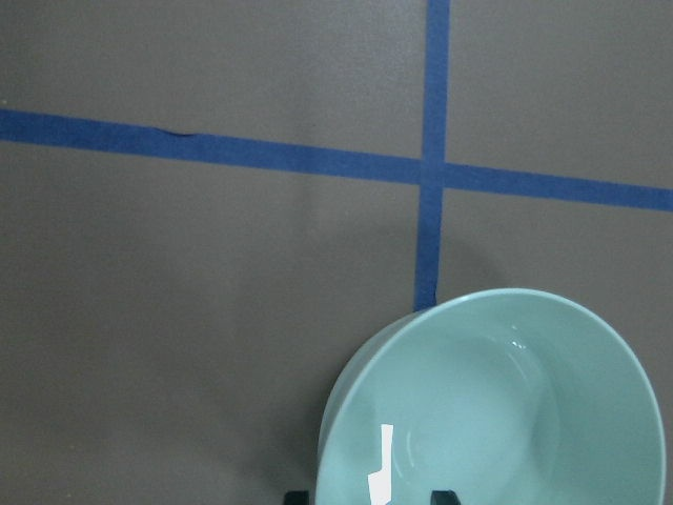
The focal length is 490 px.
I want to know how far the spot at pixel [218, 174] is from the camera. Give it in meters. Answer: 0.171 meters
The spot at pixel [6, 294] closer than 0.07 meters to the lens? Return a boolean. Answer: false
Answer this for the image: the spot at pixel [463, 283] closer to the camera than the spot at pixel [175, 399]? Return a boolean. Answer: false
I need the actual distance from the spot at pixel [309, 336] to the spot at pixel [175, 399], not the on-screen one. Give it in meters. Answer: 0.051 meters
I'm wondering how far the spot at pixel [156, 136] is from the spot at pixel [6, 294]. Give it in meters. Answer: 0.069 meters
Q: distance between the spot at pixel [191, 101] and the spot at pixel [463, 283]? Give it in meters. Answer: 0.122 meters
